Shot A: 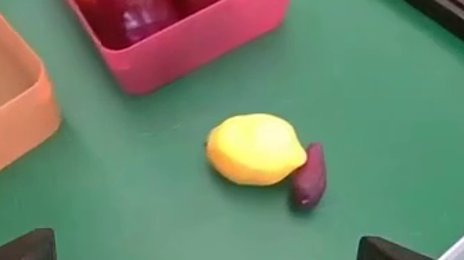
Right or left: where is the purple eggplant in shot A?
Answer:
Right.
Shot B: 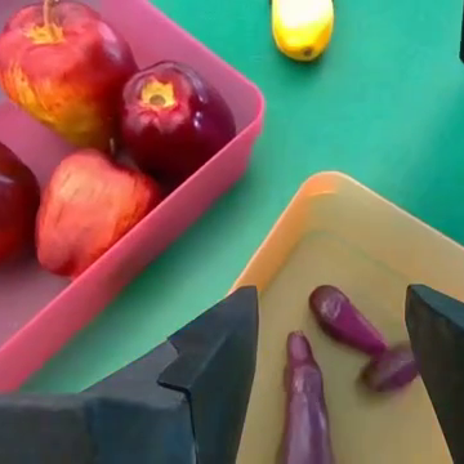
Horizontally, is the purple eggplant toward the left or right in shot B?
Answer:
Right.
